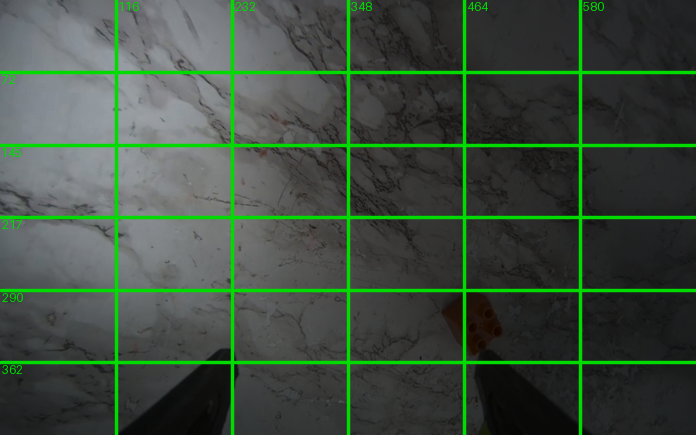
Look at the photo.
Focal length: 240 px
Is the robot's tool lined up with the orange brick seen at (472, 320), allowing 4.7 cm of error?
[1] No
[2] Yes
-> 1
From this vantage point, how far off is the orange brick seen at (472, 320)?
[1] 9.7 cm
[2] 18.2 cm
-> 2
